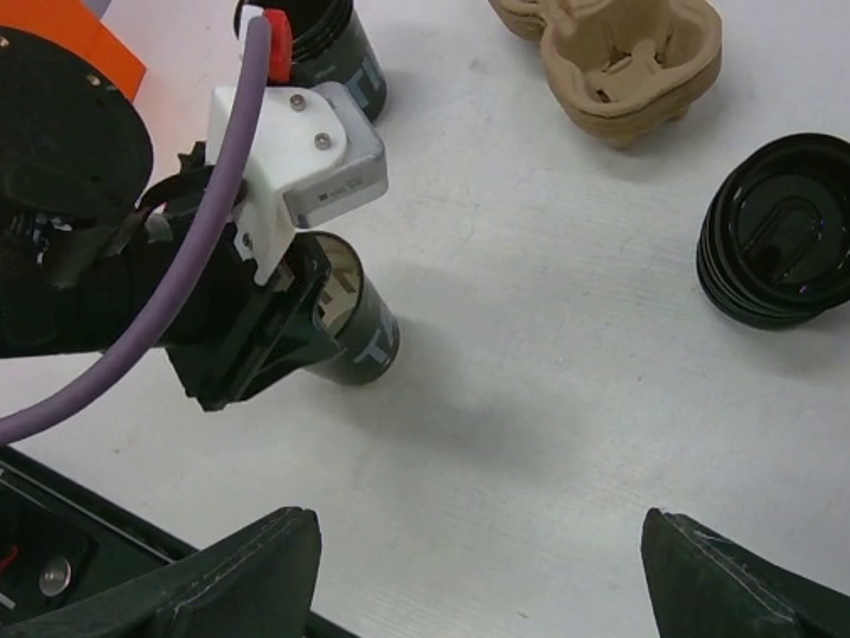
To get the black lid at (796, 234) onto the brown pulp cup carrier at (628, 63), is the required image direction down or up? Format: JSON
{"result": "up"}
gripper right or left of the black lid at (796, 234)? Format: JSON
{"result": "left"}
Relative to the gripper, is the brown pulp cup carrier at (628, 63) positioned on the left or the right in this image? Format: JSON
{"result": "right"}
